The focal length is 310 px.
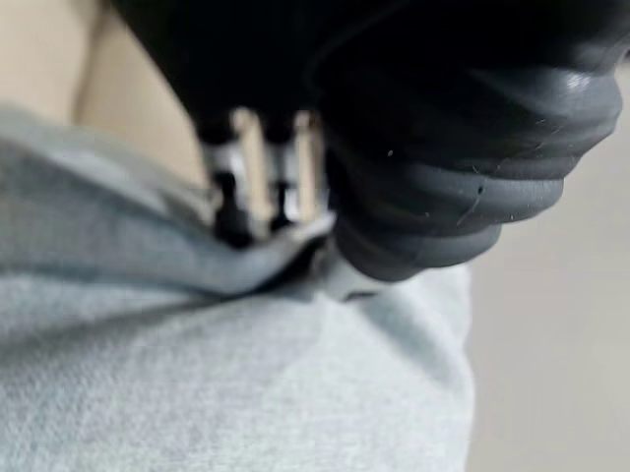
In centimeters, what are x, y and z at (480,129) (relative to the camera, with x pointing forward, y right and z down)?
(5.5, 2.8, -2.2)

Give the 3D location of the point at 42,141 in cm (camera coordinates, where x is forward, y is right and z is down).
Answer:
(10.3, -9.3, -3.8)

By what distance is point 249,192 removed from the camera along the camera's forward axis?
0.143 metres

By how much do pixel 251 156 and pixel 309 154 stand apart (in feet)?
0.101

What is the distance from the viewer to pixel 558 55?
49 mm

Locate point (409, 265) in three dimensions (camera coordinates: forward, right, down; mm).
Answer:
(75, 21, 3)

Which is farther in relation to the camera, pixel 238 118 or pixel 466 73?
pixel 238 118

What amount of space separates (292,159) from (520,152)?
0.086 meters

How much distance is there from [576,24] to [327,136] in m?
0.047

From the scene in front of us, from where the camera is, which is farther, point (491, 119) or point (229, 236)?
point (229, 236)

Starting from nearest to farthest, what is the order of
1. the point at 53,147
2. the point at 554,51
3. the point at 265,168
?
the point at 554,51, the point at 53,147, the point at 265,168

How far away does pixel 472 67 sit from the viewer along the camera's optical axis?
0.172 ft

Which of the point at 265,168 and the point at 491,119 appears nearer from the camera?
the point at 491,119

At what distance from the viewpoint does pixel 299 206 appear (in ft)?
0.463

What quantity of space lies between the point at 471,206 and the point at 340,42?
4.3cm

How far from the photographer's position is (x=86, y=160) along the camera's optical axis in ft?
0.333

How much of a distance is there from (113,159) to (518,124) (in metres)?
0.140

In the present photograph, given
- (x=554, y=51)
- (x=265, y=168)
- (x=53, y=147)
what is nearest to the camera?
(x=554, y=51)

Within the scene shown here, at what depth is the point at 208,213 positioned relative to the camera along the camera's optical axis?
0.129m

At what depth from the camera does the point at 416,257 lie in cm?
7.3

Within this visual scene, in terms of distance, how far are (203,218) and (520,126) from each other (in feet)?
0.342

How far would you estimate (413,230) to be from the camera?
71mm

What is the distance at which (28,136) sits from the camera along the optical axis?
104 millimetres
